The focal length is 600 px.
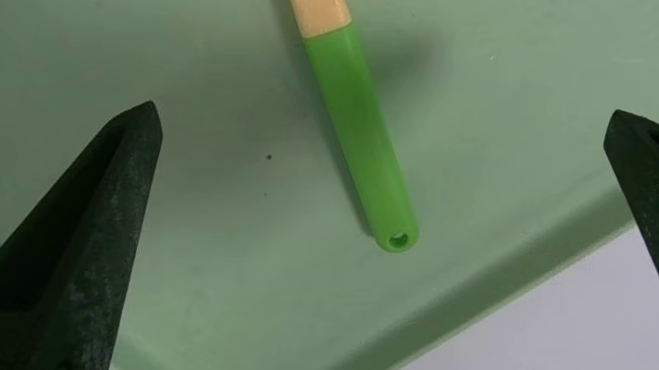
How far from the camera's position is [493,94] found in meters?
0.18

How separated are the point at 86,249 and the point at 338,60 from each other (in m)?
0.09

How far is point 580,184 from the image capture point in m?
0.19

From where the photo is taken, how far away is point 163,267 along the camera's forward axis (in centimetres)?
20.2

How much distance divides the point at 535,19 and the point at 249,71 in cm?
8.4

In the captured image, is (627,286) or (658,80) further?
(627,286)

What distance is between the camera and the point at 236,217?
194 mm

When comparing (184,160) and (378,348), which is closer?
(184,160)

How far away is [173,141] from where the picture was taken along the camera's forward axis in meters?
0.18

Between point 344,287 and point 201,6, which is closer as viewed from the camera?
point 201,6

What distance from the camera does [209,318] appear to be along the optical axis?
0.21 m

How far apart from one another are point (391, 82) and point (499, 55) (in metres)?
0.03

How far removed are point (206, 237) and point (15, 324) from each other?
124mm

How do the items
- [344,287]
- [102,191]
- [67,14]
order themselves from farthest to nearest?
[344,287]
[67,14]
[102,191]

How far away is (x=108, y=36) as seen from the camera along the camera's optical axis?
0.17 metres

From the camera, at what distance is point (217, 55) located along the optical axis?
0.17 metres

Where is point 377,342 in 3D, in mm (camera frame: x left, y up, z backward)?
(-17, -57, -219)

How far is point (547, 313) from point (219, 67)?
0.15 m

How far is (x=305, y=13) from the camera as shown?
0.499 ft

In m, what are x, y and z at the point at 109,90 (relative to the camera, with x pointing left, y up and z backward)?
(0.064, 0.028, -0.173)

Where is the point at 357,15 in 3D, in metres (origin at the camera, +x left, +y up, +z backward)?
(-0.008, 0.048, -0.166)

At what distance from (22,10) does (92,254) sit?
4.20 inches

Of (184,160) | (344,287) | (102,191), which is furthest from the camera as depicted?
(344,287)
